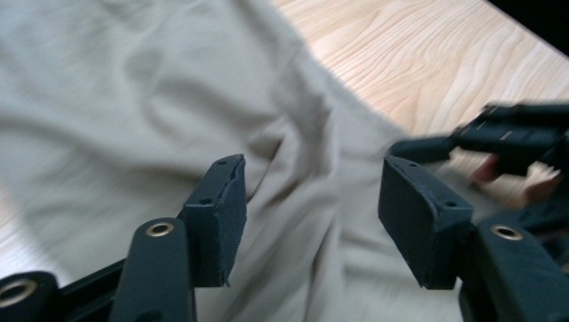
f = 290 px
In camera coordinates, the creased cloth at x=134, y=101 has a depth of 207 mm.
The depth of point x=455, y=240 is 71 mm.
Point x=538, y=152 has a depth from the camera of 164 mm.
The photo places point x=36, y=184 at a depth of 168 mm.
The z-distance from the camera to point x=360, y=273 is 182 mm.
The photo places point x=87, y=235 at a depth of 161 mm.
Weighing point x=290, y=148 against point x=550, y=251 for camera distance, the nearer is point x=550, y=251.
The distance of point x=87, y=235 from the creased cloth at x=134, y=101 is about 96 mm.
